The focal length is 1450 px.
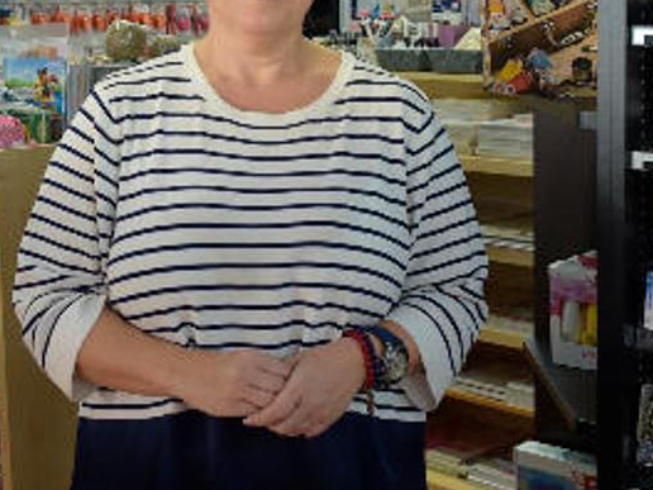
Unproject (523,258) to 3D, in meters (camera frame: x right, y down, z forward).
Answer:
(0.59, 0.04, 4.27)

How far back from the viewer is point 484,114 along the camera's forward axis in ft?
14.5

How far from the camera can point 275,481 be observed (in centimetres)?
185

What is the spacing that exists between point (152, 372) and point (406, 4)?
5.83 meters

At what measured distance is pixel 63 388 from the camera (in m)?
1.82

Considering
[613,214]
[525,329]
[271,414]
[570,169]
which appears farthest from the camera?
[525,329]

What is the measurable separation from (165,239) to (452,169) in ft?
1.31

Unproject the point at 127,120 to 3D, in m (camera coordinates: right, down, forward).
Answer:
(-0.24, -0.15, 1.79)

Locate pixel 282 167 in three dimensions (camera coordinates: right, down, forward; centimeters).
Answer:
(-5, -9, 176)

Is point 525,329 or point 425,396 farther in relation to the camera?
point 525,329

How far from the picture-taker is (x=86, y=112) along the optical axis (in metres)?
1.82

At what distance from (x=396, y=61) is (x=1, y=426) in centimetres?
223

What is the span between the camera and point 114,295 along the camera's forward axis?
1.80 meters

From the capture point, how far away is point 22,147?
9.65 feet

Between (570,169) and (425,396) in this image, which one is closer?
(425,396)

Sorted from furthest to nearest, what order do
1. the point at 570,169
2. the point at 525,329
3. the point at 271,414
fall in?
the point at 525,329 > the point at 570,169 > the point at 271,414

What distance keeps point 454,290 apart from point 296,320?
0.76 ft

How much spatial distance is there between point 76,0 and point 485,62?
553cm

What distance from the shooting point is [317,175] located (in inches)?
69.5

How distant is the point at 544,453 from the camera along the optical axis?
10.6 ft

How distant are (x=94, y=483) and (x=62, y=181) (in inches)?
15.2

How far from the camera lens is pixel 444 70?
463 cm
